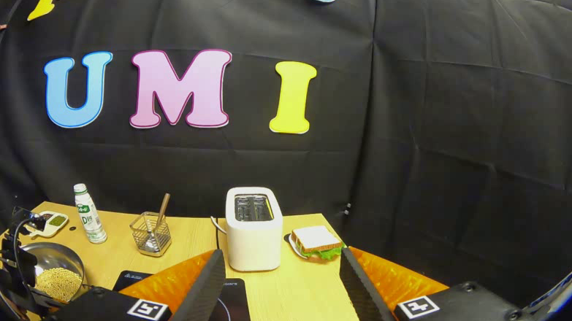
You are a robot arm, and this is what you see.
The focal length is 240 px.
Find the distance between pixel (354, 53) and the camera. Give it in m.
1.026
Locate a toaster with one point.
(253, 238)
Next, the distance between pixel (338, 49) and pixel (128, 31). Give it in m.
0.965
